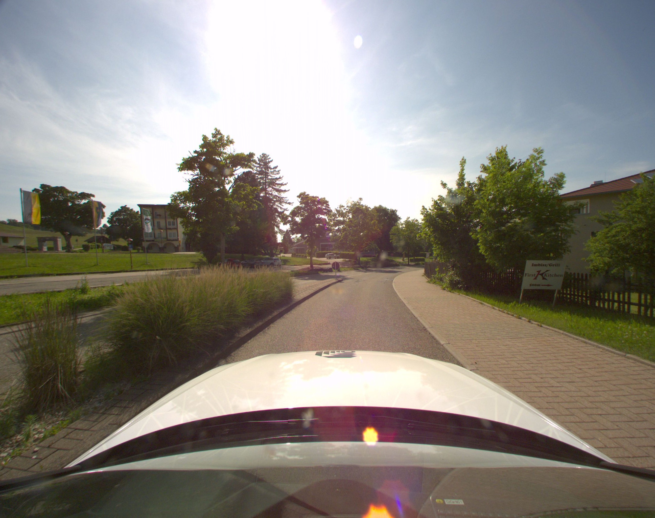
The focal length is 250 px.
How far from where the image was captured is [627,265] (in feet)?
51.1

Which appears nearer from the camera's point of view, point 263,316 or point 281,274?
point 263,316

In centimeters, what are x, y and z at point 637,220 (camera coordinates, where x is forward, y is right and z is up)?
(1524, 1902, 224)

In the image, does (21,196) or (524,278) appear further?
(21,196)

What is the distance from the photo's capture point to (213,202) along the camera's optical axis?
13997 millimetres

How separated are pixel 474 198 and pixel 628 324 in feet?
19.6

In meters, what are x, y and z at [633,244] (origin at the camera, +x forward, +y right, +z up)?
(15.89, 19.57, 0.82)

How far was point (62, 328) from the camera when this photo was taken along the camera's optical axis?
2643 mm

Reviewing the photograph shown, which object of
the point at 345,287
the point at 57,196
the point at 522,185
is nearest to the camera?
the point at 522,185

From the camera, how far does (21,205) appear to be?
22000mm

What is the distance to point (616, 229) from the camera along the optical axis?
15.7m

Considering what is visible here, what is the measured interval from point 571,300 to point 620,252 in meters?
13.7

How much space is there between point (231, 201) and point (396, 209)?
64.8 metres

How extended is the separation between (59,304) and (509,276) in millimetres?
12037

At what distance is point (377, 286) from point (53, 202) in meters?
89.3

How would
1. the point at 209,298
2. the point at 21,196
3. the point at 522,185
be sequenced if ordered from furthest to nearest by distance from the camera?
the point at 21,196, the point at 522,185, the point at 209,298

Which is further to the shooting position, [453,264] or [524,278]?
[453,264]

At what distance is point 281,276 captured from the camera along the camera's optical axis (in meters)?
8.00

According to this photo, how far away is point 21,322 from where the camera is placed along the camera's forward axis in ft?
7.98

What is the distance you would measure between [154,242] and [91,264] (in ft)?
135

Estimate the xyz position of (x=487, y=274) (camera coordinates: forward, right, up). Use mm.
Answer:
(9448, 5981, -643)

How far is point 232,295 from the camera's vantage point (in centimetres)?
464

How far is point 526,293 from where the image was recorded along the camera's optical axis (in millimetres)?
8269
